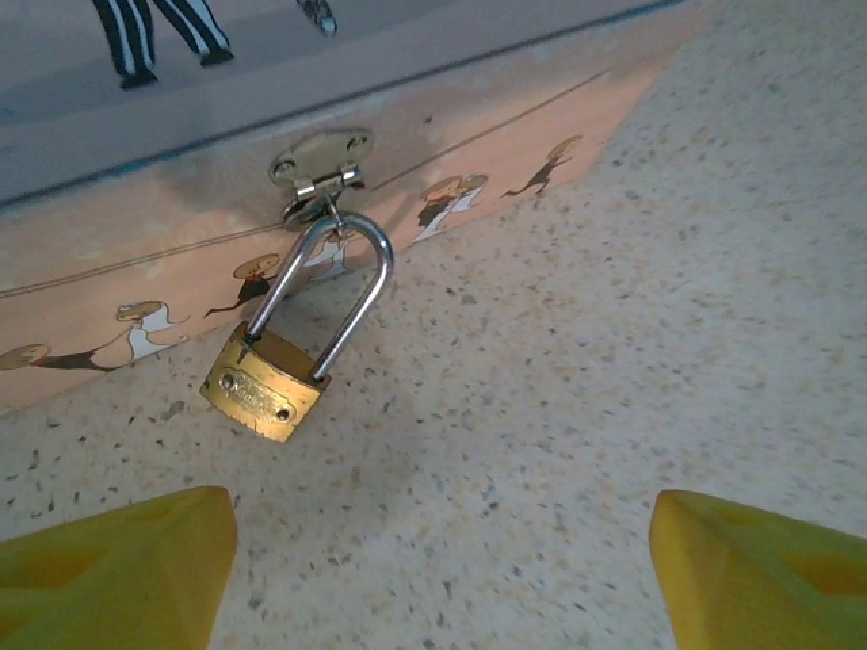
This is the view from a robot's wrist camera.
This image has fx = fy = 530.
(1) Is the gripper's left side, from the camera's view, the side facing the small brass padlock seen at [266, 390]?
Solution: yes
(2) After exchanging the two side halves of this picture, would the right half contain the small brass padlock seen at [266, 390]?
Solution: yes
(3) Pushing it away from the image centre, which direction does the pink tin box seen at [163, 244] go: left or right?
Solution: left
